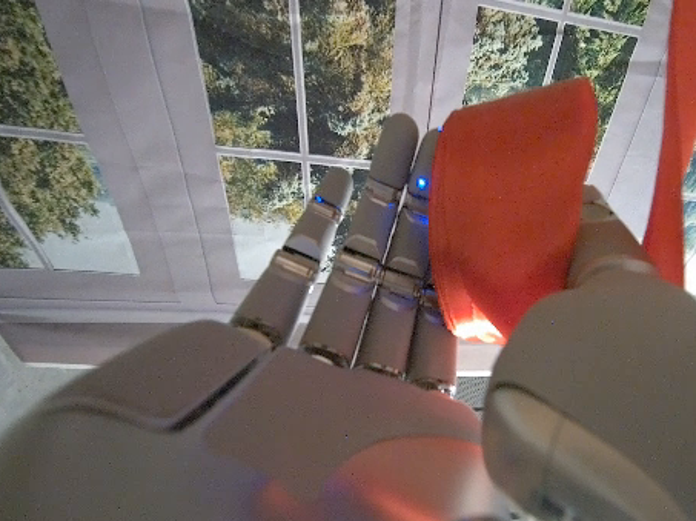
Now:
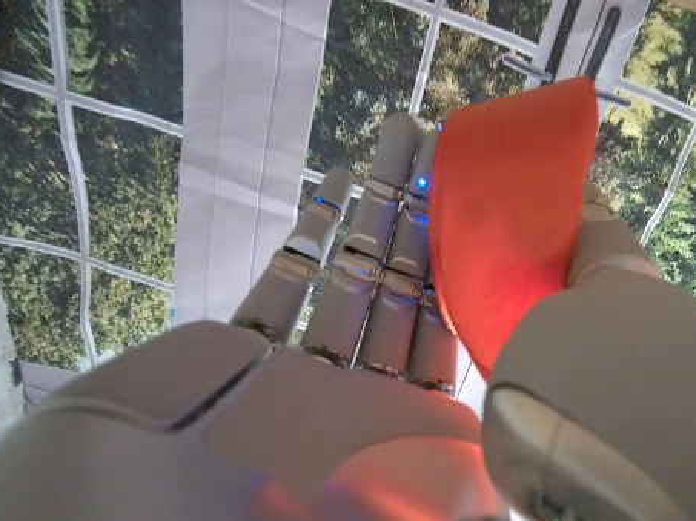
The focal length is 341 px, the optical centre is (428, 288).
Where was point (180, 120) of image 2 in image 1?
out of view
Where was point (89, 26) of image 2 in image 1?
out of view
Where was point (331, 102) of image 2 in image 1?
out of view
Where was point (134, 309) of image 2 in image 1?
[53, 176]
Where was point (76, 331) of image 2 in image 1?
[1, 218]
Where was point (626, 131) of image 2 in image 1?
out of view
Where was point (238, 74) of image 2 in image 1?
out of view
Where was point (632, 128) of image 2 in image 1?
out of view
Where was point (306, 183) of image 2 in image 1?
out of view
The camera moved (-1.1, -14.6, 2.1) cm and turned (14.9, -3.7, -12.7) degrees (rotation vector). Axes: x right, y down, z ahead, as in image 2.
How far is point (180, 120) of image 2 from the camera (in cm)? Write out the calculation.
In image 1: out of view, so can't triangulate
Depth by eye ≈ 41.8 cm
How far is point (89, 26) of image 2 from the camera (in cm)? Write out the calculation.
In image 1: out of view, so can't triangulate
Depth by eye ≈ 38.0 cm
